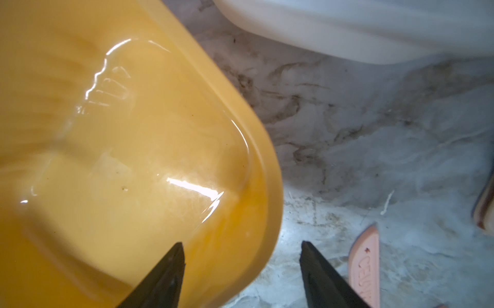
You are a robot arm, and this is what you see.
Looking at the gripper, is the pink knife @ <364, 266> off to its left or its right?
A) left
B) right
B
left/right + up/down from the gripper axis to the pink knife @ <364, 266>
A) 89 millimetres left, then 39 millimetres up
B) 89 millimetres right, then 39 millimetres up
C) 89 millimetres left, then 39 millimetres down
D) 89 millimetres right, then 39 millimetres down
D
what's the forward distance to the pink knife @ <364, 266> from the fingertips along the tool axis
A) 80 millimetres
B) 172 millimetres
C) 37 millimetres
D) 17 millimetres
D
